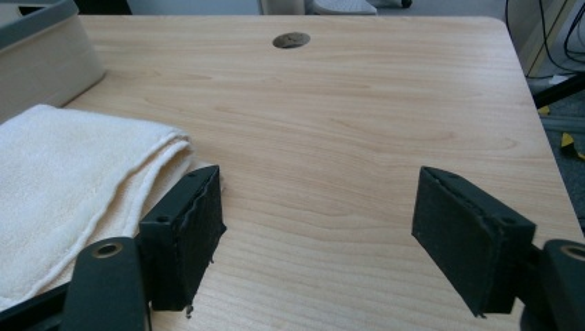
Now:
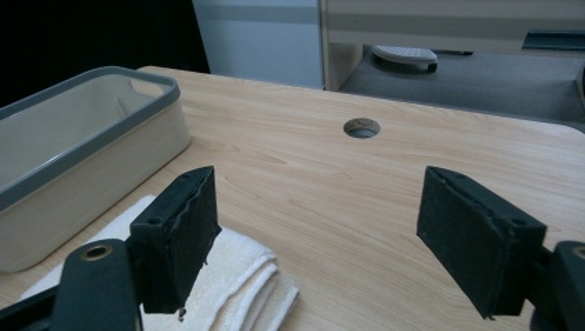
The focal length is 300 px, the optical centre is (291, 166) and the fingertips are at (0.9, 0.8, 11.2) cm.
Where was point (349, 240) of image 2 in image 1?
[279, 131]
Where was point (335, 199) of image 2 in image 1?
[265, 100]
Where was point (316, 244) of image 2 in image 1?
[243, 139]
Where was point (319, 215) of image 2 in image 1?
[247, 115]
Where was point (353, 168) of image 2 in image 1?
[283, 73]
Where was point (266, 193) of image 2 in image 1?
[190, 106]
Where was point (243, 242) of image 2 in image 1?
[148, 124]
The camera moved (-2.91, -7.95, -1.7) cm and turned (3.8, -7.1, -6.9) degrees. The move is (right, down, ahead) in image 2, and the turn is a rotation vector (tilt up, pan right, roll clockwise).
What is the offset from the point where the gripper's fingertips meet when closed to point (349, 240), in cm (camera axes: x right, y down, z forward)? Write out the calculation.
Same point in image 1: (279, 131)
Lens distortion: small
Without the rotation = (279, 131) rotated by (-3.8, 7.1, 6.9) degrees = (319, 152)
Parallax in y = 152 − 240 = -88 px
Pixels from centre = 152 − 166 = -14 px
Depth = (focal length × move down − pixels from centre × move ahead) / parallax = (300 × (-7.95) − (-14) × (-1.7)) / (-88) = (-2385 − 23.8) / (-88) = -2408.8 / (-88) = 27.4 cm
Right of the camera = (x − centre x) × depth / focal length = (349 − 291) × 27.4 / 300 = 5.3 cm
Down from the camera = (y − centre y) × depth / focal length = (240 − 166) × 27.4 / 300 = 6.8 cm
Offset = (right, down, depth) − fingertips = (5.3, 6.8, 27.4) − (0.9, 0.8, 11.2) = (4.4, 6.0, 16.2) cm
Between the fingers? no
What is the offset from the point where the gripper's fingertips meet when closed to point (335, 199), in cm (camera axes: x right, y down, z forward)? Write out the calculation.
Same point in image 1: (265, 100)
Lens distortion: small
Without the rotation = (265, 100) rotated by (-3.8, 7.1, 6.9) degrees = (309, 120)
Parallax in y = 120 − 199 = -79 px
Pixels from centre = 120 − 166 = -46 px
Depth = (focal length × move down − pixels from centre × move ahead) / parallax = (300 × (-7.95) − (-46) × (-1.7)) / (-79) = (-2385 − 78.2) / (-79) = -2463.2 / (-79) = 31.2 cm
Right of the camera = (x − centre x) × depth / focal length = (335 − 291) × 31.2 / 300 = 4.6 cm
Down from the camera = (y − centre y) × depth / focal length = (199 − 166) × 31.2 / 300 = 3.4 cm
Offset = (right, down, depth) − fingertips = (4.6, 3.4, 31.2) − (0.9, 0.8, 11.2) = (3.7, 2.6, 20.0) cm
Between the fingers? no
